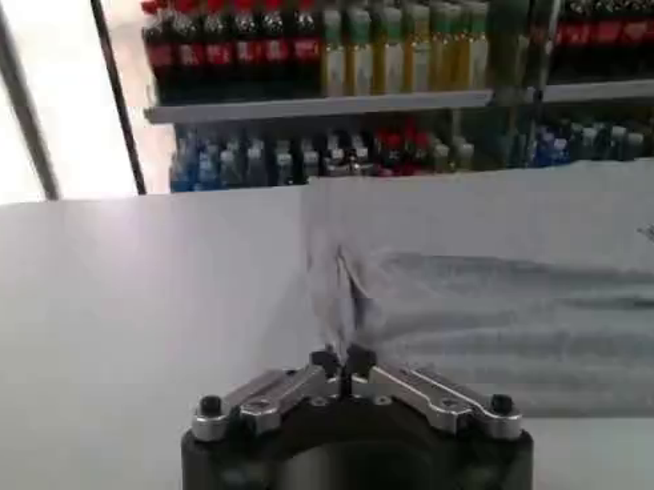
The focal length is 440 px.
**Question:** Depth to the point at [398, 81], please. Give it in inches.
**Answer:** That's 44.8in.

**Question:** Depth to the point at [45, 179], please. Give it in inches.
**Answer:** That's 70.3in.

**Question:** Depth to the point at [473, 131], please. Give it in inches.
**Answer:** That's 50.8in.

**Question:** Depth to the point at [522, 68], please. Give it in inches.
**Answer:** That's 41.3in.

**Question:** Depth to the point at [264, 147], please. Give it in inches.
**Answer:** That's 50.7in.

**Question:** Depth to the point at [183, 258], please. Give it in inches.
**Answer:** That's 12.8in.

